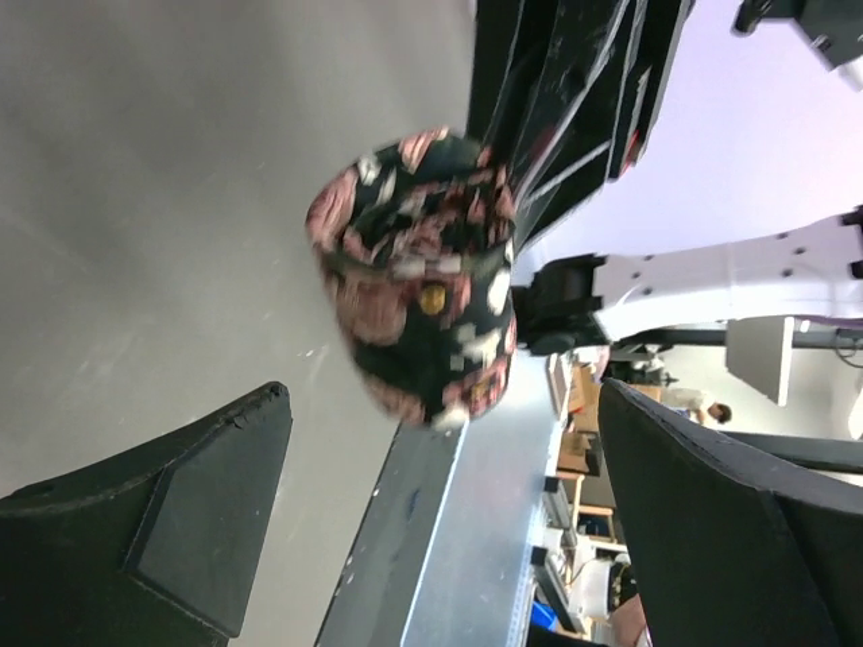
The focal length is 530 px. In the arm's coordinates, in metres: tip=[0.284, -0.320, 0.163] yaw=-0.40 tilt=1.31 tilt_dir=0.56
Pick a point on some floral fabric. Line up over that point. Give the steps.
Floral fabric: at (411, 228)
Spot straight below the gripper: (111, 378)
Gap right in the image ≈ 0.025 m
Gap up in the image ≈ 0.054 m
Image right, in the arm's axes = (cos(yaw), sin(yaw)) = (cos(-0.40), sin(-0.40)) = (0.921, -0.389)
Image up, in the arm's axes = (-sin(yaw), cos(yaw)) = (0.389, 0.921)
Move = gap right × image right + gap up × image up = 0.025 × (0.921, -0.389) + 0.054 × (0.389, 0.921) = (0.044, 0.040) m
New position = tip + move = (0.284, -0.320) + (0.044, 0.040) = (0.328, -0.280) m
Length of the move = √(0.044² + 0.040²) = 0.059 m
Lined up to begin with (within 0.02 m)? 0.059 ≥ 0.02, so no
